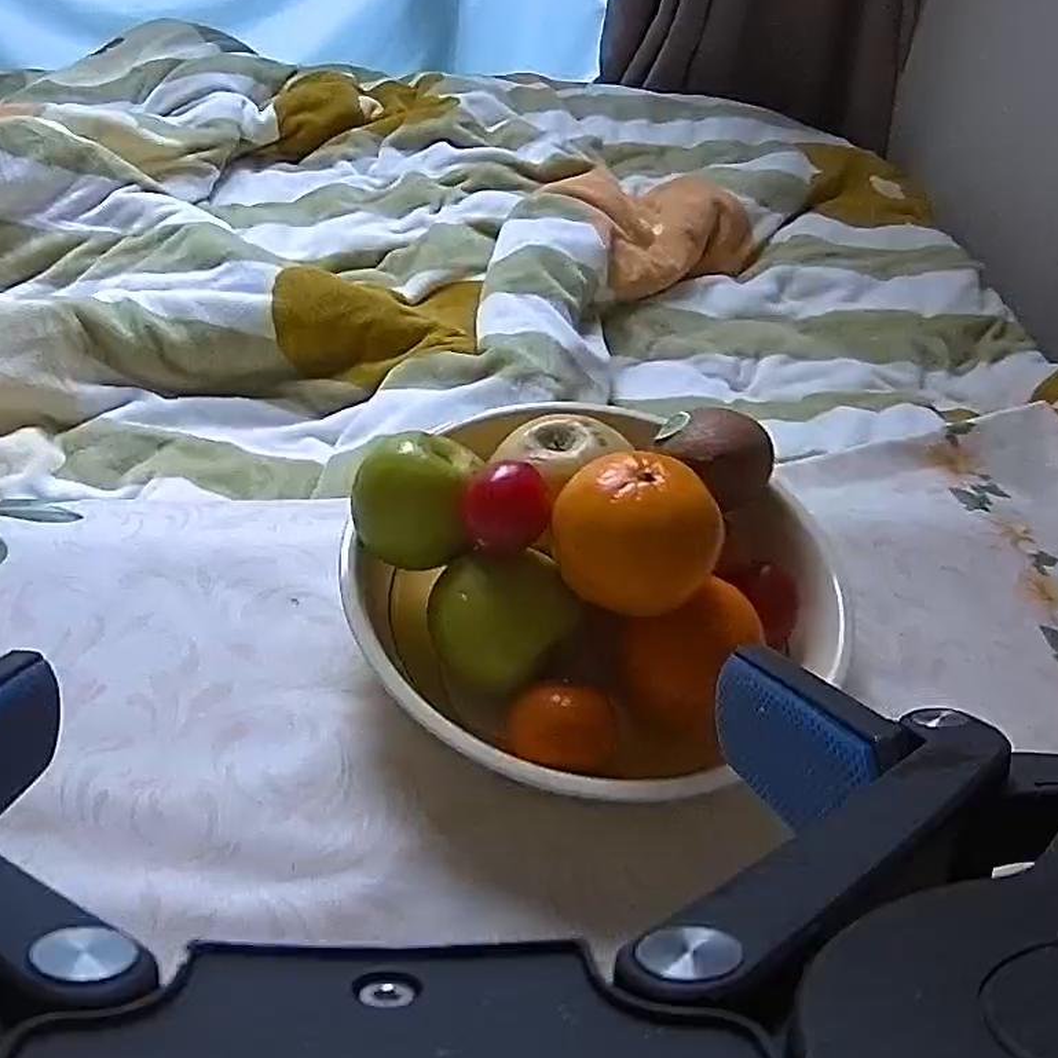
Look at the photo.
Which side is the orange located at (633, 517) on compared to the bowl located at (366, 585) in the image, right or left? Right.
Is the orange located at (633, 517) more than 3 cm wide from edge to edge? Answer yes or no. Yes.
